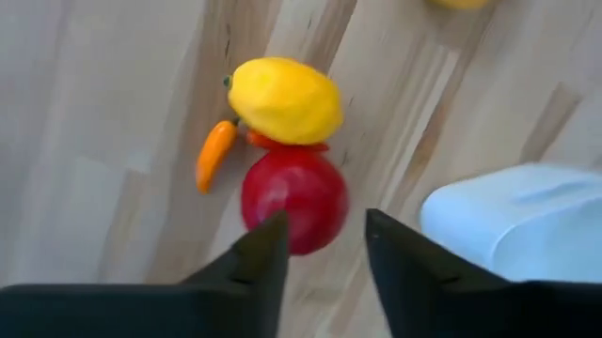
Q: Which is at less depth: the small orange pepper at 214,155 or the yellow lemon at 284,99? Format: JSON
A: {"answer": "yellow lemon"}
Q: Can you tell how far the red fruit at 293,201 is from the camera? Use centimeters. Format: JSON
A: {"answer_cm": 17.0}
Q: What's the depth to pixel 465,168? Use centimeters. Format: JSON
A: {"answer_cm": 24.9}
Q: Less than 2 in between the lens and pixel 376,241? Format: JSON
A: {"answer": false}
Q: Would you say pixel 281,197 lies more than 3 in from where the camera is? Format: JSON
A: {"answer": true}
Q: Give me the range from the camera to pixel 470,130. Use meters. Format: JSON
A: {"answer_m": 0.240}
